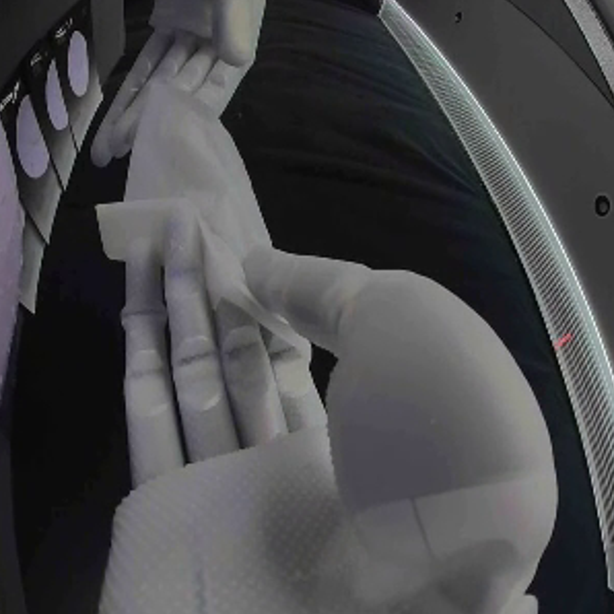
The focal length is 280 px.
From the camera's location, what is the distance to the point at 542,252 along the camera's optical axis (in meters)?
1.052

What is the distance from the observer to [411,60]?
186.9 centimetres

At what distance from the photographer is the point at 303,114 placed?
3.373 ft

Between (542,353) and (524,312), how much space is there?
7.19 inches

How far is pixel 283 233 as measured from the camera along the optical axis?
0.776m

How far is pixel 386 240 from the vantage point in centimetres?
90.3

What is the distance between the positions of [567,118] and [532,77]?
349mm

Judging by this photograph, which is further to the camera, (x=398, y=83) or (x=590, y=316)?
(x=398, y=83)

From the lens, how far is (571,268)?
92.7 cm

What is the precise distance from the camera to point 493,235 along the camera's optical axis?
117.9 cm

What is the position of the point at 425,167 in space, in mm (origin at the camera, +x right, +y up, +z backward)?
(559, 538, -1182)

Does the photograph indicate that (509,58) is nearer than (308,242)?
No

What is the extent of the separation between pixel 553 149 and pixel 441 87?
0.932 meters

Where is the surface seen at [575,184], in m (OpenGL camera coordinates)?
(1.295, 0.484, -0.888)

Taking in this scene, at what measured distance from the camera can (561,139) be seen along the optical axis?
3.084 ft

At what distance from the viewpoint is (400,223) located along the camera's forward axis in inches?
37.87

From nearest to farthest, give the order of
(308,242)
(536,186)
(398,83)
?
(308,242), (536,186), (398,83)

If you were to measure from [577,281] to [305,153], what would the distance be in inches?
51.95

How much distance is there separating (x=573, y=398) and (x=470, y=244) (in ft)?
2.616

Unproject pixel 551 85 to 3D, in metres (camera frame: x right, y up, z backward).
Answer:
(1.341, 1.013, -0.967)

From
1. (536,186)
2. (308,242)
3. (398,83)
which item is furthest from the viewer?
(398,83)

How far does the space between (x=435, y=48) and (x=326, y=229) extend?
1924 mm

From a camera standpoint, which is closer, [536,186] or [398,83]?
[536,186]
